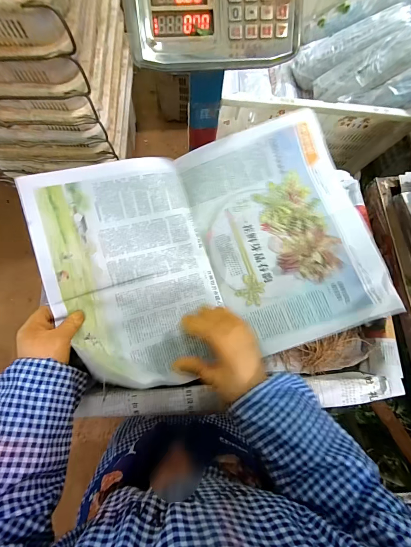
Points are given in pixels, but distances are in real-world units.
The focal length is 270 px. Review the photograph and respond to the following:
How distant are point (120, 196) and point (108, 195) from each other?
1.8 centimetres

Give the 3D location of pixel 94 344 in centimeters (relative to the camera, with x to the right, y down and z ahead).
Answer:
(-17.5, 11.0, 43.1)

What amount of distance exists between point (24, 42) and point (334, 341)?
89.8cm

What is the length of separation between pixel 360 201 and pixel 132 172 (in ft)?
1.471

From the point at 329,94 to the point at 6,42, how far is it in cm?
84.1

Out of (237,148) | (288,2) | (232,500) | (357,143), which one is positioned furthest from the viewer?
(357,143)

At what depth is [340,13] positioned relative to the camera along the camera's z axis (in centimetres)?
83.5

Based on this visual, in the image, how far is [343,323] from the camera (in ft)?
1.499

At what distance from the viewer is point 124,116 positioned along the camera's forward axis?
1106 millimetres

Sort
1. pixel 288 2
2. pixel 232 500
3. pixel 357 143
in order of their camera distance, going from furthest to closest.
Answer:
pixel 357 143 > pixel 288 2 > pixel 232 500

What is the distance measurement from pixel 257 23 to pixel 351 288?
1.361 feet

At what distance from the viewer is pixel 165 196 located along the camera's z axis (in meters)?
0.478

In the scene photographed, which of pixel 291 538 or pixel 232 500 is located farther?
pixel 232 500

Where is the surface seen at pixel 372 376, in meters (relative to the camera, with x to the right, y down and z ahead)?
(0.283, 0.174, 0.477)

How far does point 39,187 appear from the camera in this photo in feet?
1.383

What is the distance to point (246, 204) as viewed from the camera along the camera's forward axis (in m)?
0.511

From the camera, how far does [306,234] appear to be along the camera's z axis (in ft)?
1.581

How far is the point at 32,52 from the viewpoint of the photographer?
601mm

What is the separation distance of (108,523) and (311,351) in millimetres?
380

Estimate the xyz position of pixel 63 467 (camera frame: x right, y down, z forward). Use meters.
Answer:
(-0.179, 0.243, 0.348)

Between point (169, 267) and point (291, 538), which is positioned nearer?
point (291, 538)

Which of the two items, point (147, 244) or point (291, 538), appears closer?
point (291, 538)

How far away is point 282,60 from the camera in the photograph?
394mm
